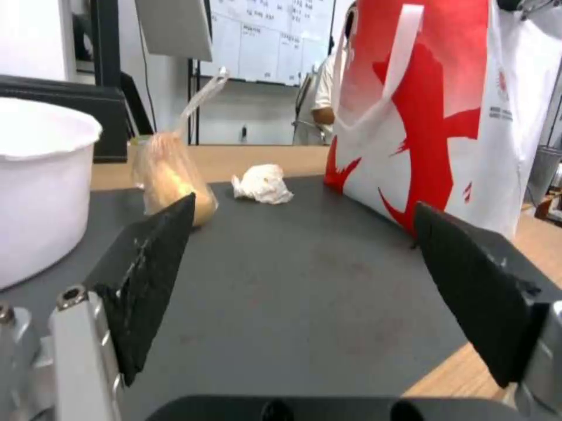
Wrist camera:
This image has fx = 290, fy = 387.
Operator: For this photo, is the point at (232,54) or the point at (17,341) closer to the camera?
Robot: The point at (17,341)
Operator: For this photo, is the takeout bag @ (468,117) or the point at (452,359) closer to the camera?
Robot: The point at (452,359)
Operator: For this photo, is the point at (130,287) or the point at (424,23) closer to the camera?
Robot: The point at (130,287)
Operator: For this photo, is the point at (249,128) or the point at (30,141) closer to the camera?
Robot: The point at (30,141)
